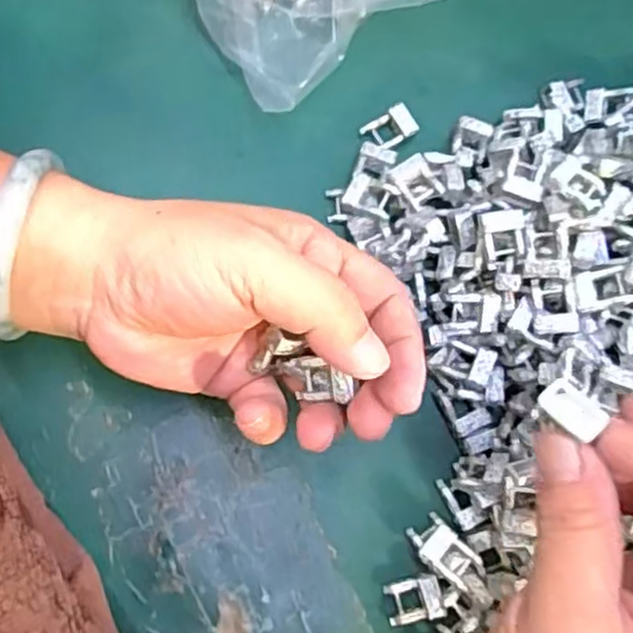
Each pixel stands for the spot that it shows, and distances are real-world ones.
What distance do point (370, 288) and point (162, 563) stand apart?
144 millimetres

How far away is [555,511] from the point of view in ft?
0.718

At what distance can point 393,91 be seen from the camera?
356 mm

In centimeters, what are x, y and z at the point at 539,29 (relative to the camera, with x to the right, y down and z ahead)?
(10.8, -14.1, 37.8)

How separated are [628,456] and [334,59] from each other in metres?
0.216

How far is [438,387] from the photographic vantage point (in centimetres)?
33.0

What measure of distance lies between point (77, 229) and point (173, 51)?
150 millimetres

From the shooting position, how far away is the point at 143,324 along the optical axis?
23.5 centimetres

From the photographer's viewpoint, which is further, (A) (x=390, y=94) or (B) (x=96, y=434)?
(A) (x=390, y=94)

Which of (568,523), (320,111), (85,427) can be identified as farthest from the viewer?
(320,111)

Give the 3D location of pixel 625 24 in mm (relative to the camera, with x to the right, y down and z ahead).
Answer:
(153, -147, 391)

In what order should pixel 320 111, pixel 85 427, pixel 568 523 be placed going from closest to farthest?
pixel 568 523, pixel 85 427, pixel 320 111

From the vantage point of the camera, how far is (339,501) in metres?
0.320

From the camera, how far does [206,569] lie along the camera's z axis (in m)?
0.300

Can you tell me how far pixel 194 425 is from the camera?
31.1cm

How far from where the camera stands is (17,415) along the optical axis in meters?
0.301

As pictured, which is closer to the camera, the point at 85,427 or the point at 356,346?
the point at 356,346

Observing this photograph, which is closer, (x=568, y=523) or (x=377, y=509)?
(x=568, y=523)

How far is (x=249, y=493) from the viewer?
312 millimetres

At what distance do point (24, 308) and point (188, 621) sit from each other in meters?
0.145

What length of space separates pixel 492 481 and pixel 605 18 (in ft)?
0.793

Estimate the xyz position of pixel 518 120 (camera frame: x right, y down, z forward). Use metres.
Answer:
(0.091, -0.090, 0.352)

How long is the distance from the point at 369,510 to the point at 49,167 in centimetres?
19.1
